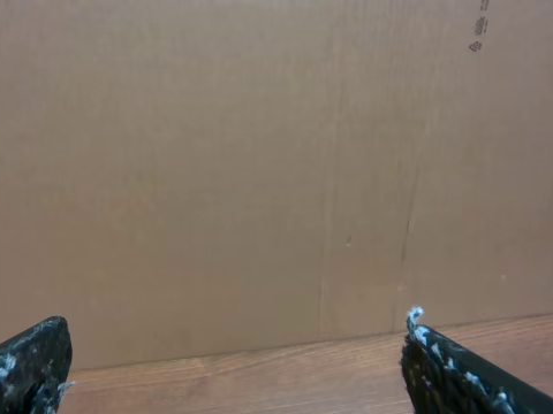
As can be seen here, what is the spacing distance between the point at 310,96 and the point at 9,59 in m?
0.383

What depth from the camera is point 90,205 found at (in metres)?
0.537

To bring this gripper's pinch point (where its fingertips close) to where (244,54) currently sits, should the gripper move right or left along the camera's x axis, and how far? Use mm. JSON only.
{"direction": "left", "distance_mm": 31}

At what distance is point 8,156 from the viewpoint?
484mm

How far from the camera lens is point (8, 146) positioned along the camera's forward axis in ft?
1.567

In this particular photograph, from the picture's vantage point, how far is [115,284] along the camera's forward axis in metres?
0.611

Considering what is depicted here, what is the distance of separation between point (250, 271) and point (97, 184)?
28.3cm

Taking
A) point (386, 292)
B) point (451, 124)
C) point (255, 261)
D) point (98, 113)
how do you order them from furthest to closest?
point (386, 292) → point (255, 261) → point (451, 124) → point (98, 113)

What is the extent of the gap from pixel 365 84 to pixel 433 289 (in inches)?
16.30

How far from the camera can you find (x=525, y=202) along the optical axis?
25.67 inches

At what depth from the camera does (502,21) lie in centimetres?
50.3

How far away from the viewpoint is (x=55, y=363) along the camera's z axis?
84mm

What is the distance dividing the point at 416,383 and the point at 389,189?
531 millimetres

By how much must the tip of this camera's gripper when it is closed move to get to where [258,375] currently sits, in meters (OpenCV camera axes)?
(-0.024, 0.272, 0.581)

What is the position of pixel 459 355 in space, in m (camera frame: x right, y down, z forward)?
(0.036, 0.030, 0.077)

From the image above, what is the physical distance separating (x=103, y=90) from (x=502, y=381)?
509 mm

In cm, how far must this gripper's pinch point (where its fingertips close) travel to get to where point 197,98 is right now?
44.2

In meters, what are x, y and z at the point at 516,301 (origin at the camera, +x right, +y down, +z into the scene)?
(0.463, 0.185, 0.766)

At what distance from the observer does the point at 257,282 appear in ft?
2.136

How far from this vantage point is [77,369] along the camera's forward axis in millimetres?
687

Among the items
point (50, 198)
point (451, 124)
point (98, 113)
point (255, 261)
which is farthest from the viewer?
point (255, 261)

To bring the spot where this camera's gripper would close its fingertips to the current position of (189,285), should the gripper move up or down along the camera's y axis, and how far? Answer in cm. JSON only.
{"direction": "down", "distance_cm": 10.2}

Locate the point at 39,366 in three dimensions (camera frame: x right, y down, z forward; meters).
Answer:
(-0.052, 0.035, 0.077)

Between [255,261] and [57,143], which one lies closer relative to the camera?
[57,143]

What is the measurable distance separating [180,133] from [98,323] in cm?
39.1

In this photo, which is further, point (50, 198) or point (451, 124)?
point (451, 124)

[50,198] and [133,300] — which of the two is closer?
[50,198]
